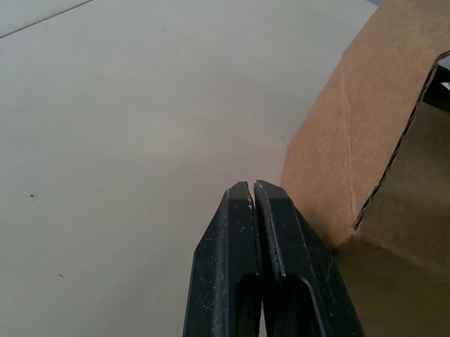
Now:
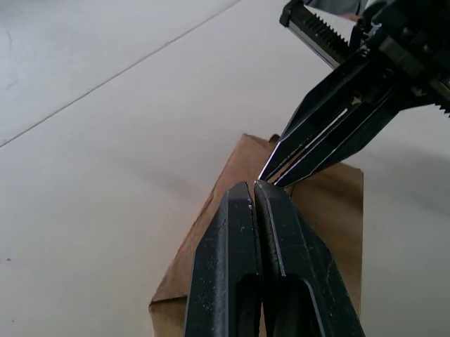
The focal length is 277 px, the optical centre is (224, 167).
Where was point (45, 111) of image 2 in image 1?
[31, 15]
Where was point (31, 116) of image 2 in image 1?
[12, 18]
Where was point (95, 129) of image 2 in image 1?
[109, 47]
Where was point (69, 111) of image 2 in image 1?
[67, 20]
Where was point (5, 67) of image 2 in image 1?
out of view
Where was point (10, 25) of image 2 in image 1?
out of view
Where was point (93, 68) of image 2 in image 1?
out of view
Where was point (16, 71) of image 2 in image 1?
out of view
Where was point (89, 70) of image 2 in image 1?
out of view
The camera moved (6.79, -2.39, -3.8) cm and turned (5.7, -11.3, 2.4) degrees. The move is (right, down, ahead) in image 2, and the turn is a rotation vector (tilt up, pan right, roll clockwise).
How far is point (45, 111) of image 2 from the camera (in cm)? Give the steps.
Same point in image 1: (31, 15)
Lens distortion: small
Corrected for the turn = (31, 15) rotated by (-5.7, 11.3, -2.4) degrees = (105, 68)
Parallax in x = 105 - 45 = 60 px
Pixels from centre = 105 - 224 = -119 px
Depth = (focal length * move right - pixels from centre * move ahead) / parallax = (277 * 6.79 - (-119) * (-3.8)) / 60 = (1880.83 - 452.2) / 60 = 1428.63 / 60 = 23.8 cm
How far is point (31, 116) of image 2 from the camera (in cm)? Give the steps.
Same point in image 1: (12, 18)
Lens distortion: small
Corrected for the turn = (12, 18) rotated by (-5.7, 11.3, -2.4) degrees = (90, 73)
Parallax in x = 90 - 31 = 59 px
Pixels from centre = 90 - 224 = -134 px
Depth = (focal length * move right - pixels from centre * move ahead) / parallax = (277 * 6.79 - (-134) * (-3.8)) / 59 = (1880.83 - 509.2) / 59 = 1371.63 / 59 = 23.2 cm
